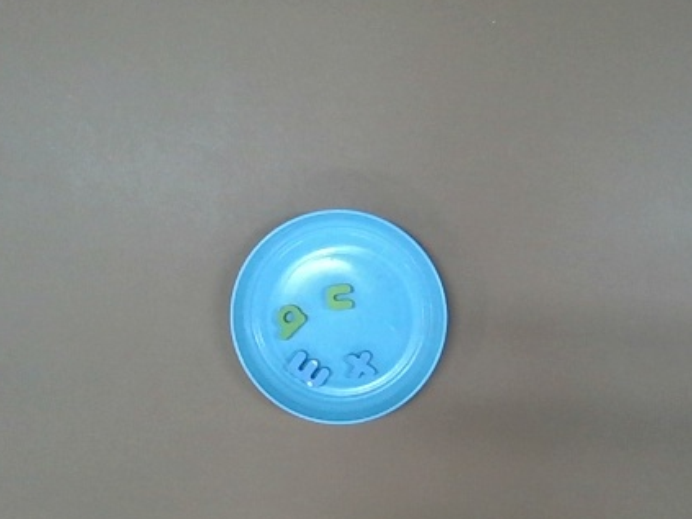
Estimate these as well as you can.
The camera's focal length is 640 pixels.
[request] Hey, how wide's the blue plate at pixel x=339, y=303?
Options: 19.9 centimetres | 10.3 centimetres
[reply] 19.9 centimetres
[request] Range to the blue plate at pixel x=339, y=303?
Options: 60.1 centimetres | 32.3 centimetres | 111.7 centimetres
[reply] 60.1 centimetres
